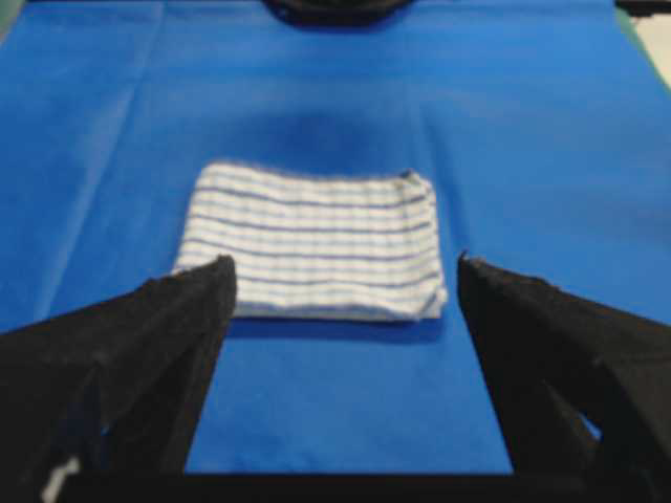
<question>Which sits further from the lens, the spot at (630, 64) or the spot at (363, 322)?</question>
<answer>the spot at (630, 64)</answer>
<question>Is the spot at (33, 157) less than 10 inches away from where the picture was taken? Return a boolean.</question>
<answer>false</answer>
<question>Hey, which is nearer the camera, the spot at (219, 422) or the spot at (568, 86)?</question>
<answer>the spot at (219, 422)</answer>
